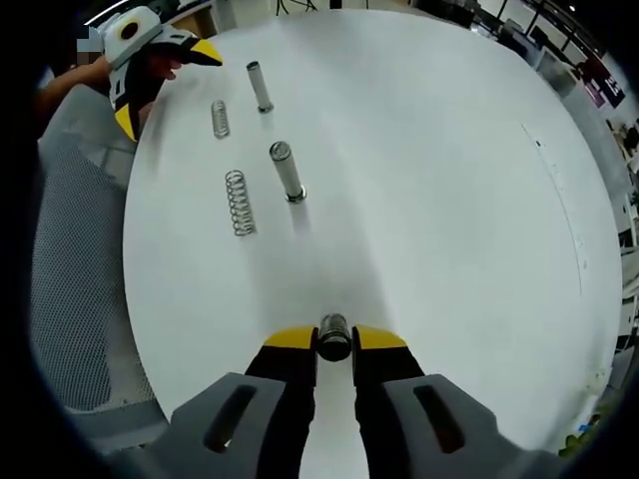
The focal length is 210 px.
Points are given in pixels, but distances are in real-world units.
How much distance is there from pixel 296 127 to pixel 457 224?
166 millimetres

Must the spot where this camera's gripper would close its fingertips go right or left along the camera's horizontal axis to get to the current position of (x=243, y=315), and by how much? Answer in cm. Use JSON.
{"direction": "left", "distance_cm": 6.4}

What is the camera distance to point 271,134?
17.4cm

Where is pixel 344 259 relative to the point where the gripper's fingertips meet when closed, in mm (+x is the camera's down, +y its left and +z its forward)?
(-45, -8, 20)

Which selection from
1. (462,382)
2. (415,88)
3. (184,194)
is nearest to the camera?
(462,382)

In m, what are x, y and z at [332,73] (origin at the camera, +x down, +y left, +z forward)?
(-0.197, -0.007, 0.200)

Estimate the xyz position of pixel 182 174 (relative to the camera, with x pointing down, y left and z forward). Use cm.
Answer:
(-6.2, 14.4, 16.8)

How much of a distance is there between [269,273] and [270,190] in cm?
6.5

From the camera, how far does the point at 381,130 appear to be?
0.175 metres

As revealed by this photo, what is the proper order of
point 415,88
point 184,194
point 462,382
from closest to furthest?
point 462,382 < point 184,194 < point 415,88

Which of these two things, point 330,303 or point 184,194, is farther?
point 184,194

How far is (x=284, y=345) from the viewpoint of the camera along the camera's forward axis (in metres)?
0.084

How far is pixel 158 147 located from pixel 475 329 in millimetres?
383

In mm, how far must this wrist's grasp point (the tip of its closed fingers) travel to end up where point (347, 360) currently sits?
26

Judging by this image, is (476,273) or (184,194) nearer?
(476,273)

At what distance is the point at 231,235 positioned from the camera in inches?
5.94

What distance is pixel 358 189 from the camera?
6.24 inches

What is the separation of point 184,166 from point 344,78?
20.3cm

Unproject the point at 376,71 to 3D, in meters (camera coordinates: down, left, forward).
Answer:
(-0.210, -0.063, 0.203)

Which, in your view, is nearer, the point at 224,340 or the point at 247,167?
the point at 224,340

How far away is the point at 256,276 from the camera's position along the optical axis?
0.143 meters

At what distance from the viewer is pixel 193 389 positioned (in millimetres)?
117

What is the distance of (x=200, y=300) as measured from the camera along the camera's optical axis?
138 millimetres

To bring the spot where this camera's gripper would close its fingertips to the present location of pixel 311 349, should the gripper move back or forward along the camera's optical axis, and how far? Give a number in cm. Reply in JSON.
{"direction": "back", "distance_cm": 4.1}

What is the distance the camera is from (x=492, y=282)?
0.138 metres

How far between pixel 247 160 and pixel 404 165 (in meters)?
0.136

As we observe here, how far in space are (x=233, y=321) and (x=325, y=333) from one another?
0.073 meters
